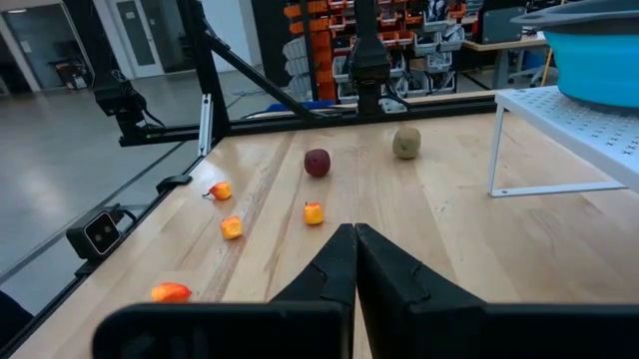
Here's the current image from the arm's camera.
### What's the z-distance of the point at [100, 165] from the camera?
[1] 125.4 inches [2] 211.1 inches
1

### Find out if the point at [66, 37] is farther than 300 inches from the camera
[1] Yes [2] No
2

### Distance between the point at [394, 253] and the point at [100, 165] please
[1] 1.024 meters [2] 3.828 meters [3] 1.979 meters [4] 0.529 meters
2

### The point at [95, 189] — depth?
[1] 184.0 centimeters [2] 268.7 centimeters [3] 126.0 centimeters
2

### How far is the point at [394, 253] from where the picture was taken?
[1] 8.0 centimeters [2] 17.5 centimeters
1

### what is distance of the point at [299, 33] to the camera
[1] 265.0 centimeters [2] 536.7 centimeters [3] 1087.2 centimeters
1

